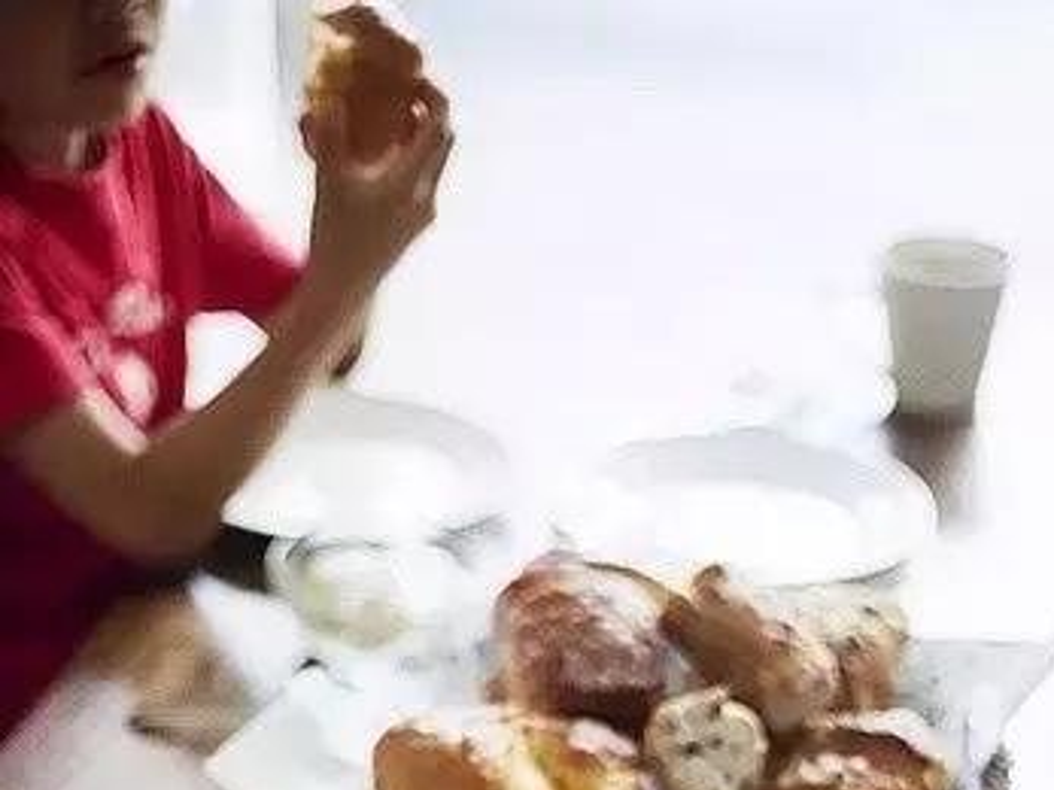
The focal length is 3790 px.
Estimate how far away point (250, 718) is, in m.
1.652
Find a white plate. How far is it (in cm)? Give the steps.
Location: (751, 508)
Endpoints: (563, 502), (937, 515)
Apparent size = √((937 - 563)² + (515 - 502)²) = 374 px
Physical size ≈ 18.5 cm
Distance from the camera = focal length · physical size / apparent size = 3790 · 18.5 / 374 = 187.5 cm
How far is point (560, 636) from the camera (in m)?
1.581
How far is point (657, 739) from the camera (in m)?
1.549
